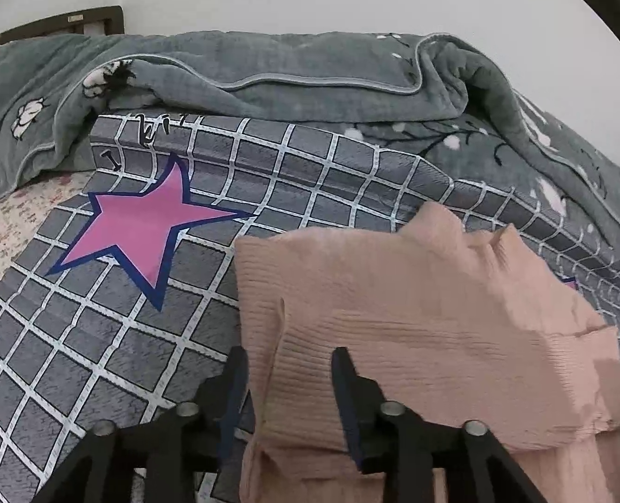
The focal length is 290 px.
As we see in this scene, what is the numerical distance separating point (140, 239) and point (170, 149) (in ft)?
0.33

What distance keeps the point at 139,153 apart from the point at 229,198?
0.369ft

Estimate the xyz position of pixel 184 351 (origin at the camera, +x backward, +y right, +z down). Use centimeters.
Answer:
(-14.3, -7.0, 5.5)

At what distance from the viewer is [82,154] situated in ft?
0.90

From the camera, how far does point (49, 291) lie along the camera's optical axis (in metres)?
0.15

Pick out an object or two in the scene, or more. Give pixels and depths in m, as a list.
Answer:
- small sweater (433, 332): 0.159 m
- grey-green quilt (270, 76): 0.260 m
- pink star (144, 229): 0.205 m
- grey checked blanket (60, 355): 0.118 m

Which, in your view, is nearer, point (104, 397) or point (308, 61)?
point (104, 397)

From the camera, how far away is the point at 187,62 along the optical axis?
26.1 cm

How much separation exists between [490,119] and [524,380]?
0.29m

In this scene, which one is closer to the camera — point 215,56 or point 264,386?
point 264,386

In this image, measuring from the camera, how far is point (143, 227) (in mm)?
207

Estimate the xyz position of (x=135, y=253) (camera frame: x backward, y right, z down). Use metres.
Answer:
(-0.186, -0.130, -0.001)

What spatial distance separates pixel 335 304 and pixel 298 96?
0.22 metres

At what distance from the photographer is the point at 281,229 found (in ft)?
0.77

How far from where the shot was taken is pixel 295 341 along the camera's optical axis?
13.0cm

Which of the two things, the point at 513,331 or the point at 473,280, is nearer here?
the point at 513,331

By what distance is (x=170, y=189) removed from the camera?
261 millimetres

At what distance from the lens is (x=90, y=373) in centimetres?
11.7
